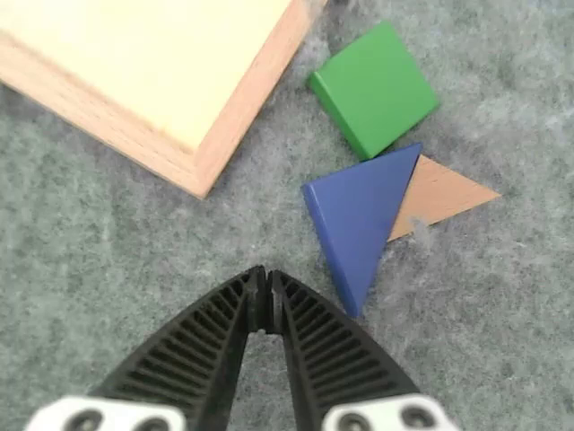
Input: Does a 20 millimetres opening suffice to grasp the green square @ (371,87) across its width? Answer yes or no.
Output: No.
